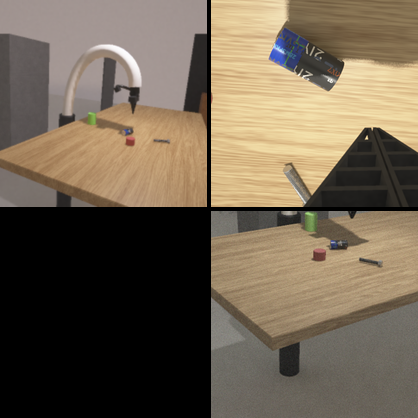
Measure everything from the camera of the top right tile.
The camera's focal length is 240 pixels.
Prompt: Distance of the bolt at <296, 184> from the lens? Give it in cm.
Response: 25.4 cm from the camera.

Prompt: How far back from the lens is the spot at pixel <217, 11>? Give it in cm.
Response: That's 18.3 cm.

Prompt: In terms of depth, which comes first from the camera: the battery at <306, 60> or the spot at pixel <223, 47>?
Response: The battery at <306, 60>, by the look of it.

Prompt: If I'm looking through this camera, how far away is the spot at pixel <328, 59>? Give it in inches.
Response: It's about 6.8 in away.

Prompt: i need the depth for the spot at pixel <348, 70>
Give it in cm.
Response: Its depth is about 19.6 cm.

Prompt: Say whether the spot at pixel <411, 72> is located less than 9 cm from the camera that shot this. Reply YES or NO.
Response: NO

